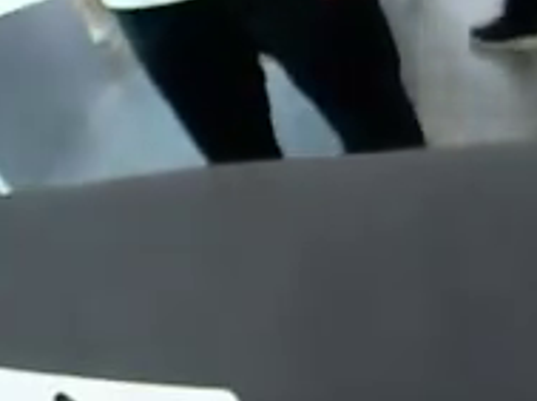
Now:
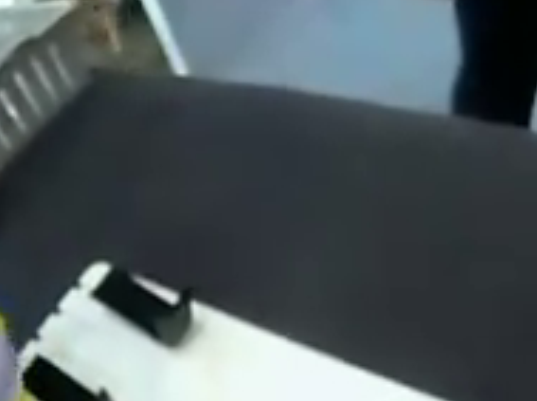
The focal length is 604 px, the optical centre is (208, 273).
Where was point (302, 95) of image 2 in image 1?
[23, 195]
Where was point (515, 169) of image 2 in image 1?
[167, 204]
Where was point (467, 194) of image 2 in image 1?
[128, 234]
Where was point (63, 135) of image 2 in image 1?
out of view
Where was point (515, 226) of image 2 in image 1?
[162, 246]
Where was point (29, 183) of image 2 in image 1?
out of view
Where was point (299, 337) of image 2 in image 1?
[14, 367]
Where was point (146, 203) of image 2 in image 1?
out of view
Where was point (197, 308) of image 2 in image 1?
out of view
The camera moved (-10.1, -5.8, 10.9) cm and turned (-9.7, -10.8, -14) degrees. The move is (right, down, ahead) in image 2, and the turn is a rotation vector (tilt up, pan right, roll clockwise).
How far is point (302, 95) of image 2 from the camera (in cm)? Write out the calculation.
In image 1: (23, 195)
Lens distortion: too large to triangulate
Depth ≈ 40.5 cm
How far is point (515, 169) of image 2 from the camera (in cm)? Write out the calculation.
In image 1: (167, 204)
Lens distortion: too large to triangulate
Depth ≈ 30.3 cm
